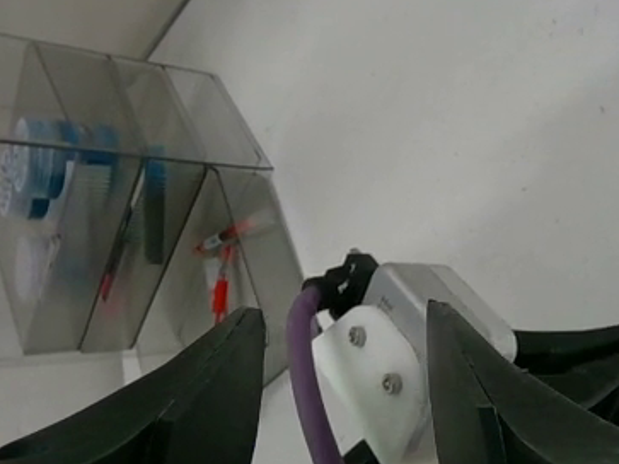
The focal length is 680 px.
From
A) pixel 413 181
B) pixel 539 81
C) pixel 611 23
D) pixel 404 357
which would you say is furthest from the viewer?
pixel 413 181

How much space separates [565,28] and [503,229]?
111 mm

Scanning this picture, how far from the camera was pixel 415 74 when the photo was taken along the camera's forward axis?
43.5 centimetres

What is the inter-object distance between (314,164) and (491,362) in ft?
1.420

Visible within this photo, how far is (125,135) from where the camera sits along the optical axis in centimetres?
54.7

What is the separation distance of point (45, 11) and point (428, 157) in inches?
20.99

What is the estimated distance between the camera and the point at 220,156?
57.3 centimetres

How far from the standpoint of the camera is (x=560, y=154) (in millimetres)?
339

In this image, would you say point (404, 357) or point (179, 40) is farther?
point (179, 40)

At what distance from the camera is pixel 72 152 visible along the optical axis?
0.526m

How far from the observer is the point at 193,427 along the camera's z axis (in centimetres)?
8.8

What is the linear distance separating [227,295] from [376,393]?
435 millimetres

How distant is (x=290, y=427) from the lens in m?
0.547

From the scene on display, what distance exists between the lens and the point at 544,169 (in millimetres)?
346

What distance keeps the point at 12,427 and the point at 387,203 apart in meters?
0.607

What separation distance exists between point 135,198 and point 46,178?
70 mm

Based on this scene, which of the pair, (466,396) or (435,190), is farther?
(435,190)

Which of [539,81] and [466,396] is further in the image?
[539,81]

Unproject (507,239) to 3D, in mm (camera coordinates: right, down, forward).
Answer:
(110, 4, 365)

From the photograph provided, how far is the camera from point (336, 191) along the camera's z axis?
0.503 m

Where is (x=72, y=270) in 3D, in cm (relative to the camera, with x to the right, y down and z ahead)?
(-19.8, 3.2, 58.4)

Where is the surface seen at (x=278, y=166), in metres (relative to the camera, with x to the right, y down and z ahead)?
(-0.025, -0.055, 0.574)

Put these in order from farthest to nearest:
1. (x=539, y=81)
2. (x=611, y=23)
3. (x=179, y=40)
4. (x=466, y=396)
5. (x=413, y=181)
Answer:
(x=179, y=40) → (x=413, y=181) → (x=539, y=81) → (x=611, y=23) → (x=466, y=396)
